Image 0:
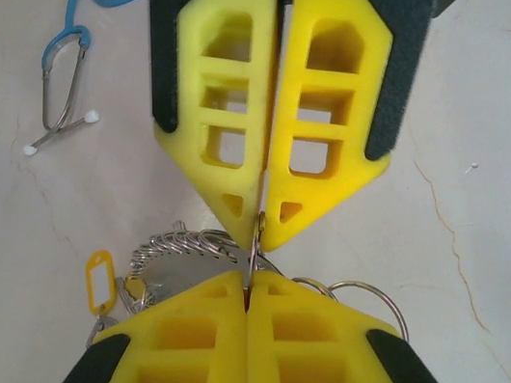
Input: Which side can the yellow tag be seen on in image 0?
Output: left
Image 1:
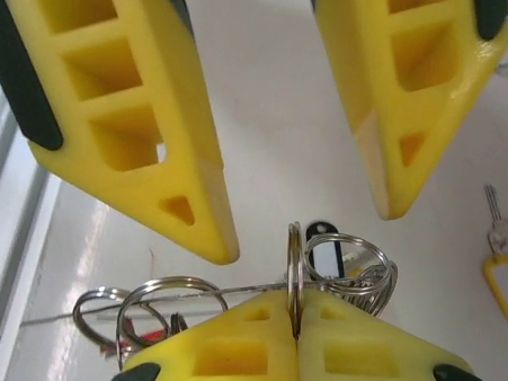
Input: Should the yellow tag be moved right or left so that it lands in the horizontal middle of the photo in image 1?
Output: left
